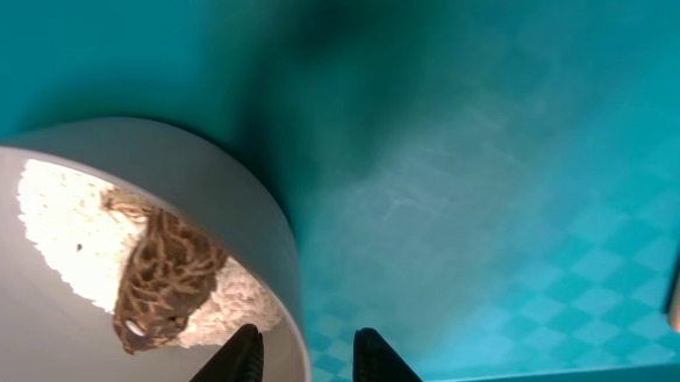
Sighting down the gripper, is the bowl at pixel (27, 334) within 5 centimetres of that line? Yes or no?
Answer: no
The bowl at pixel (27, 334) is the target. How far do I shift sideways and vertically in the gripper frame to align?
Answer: left 100 millimetres, down 27 millimetres
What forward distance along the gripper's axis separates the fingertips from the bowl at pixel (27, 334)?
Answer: 29 millimetres
